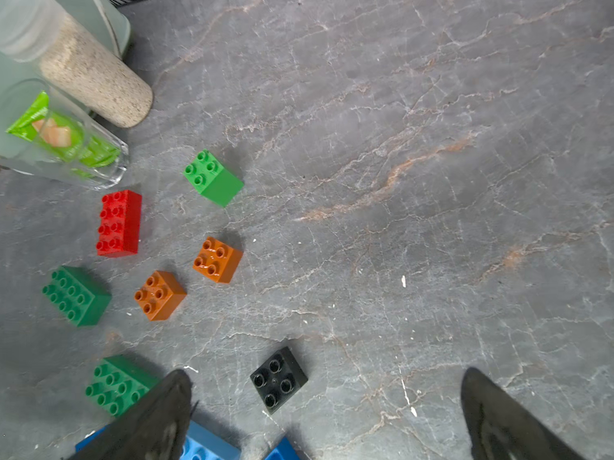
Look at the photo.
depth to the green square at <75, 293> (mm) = 277
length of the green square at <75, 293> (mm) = 71
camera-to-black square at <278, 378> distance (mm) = 216
